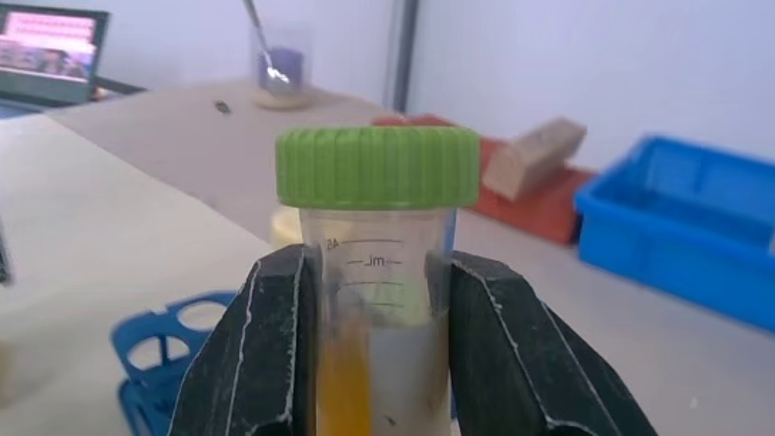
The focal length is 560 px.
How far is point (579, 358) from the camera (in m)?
0.07
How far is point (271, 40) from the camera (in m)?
0.79
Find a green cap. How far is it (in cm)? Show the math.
Position in the image: (391, 167)
Edge pixels: (277, 168), (477, 168)
Span in pixels = 477 − 277 = 200 px
Actual span ≈ 3.1 cm
Depth = focal length × actual span / span in pixels = 560 × 3.1 / 200 = 8.7 cm
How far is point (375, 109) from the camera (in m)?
0.84
